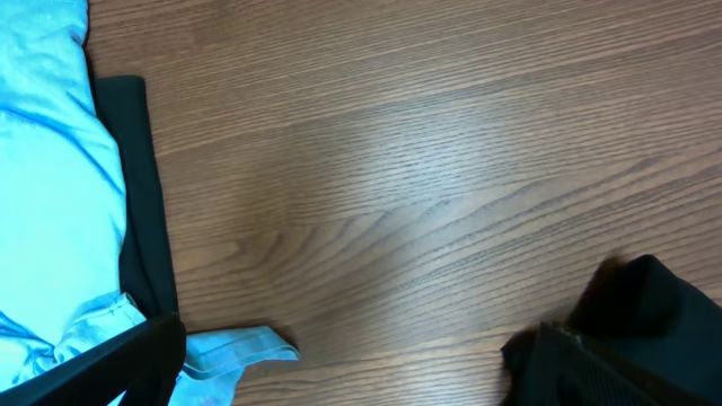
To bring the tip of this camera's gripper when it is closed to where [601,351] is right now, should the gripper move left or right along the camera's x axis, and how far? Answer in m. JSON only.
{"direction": "right", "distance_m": 0.049}

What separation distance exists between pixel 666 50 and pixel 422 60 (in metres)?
0.21

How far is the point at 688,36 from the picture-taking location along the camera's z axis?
12.40 inches

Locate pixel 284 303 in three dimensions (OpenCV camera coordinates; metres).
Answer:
(-0.068, 0.088, 0.321)

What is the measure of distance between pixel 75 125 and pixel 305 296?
0.24m

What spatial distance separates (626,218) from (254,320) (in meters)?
0.34

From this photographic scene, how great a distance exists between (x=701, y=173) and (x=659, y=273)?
0.10 metres

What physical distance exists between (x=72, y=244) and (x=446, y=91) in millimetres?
339

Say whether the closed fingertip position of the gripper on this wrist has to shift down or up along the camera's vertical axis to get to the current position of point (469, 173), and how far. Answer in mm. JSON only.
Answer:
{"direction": "up", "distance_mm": 60}

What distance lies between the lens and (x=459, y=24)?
0.32m

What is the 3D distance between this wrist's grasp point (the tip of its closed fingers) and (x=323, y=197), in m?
0.23

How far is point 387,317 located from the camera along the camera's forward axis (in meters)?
0.32

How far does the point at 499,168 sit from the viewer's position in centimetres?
31.8

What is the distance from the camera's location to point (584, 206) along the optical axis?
0.32m

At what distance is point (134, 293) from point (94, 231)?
61mm

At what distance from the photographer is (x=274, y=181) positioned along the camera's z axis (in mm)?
321

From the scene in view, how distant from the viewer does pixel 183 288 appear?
0.32 metres

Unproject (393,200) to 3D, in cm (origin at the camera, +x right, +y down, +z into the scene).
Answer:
(2.7, -0.3, 32.0)

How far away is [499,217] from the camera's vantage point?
0.32 m

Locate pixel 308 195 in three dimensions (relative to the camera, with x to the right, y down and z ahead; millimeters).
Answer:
(-47, -7, 321)

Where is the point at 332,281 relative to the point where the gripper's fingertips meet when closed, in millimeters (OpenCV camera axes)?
(-25, 34, 226)

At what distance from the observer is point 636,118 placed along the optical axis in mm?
316
